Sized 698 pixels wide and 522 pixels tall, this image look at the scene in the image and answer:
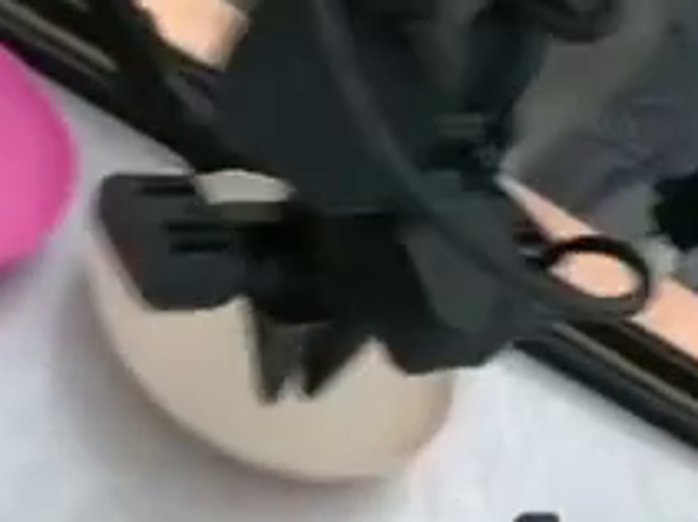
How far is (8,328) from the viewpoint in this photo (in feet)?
1.635

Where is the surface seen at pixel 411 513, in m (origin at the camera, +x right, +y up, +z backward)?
(0.032, -0.126, -0.529)

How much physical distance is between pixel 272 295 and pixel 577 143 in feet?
5.643

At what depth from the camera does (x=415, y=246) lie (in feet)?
1.085

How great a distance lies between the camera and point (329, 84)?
282mm

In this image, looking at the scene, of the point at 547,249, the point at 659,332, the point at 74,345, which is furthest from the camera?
the point at 659,332

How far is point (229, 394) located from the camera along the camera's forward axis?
1.712 ft

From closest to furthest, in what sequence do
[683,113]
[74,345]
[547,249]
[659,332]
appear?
[547,249] → [74,345] → [659,332] → [683,113]

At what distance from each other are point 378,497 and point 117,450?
0.421ft

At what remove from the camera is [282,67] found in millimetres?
287

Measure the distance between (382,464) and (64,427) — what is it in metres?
0.147

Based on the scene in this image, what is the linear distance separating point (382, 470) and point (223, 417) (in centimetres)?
8.1

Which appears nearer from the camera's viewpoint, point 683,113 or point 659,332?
point 659,332

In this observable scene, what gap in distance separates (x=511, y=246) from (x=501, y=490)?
0.267 metres

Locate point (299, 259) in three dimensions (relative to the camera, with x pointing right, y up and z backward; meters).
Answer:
(-0.015, 0.000, -0.364)

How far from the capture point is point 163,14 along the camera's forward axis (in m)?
0.717

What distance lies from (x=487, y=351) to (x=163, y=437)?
20.0cm

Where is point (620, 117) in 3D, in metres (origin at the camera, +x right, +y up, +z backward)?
(0.491, 0.259, -1.921)

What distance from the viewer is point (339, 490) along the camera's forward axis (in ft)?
1.704

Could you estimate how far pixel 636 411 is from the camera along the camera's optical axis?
67.3cm

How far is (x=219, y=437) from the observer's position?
490 mm

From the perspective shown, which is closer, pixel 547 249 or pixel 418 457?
pixel 547 249
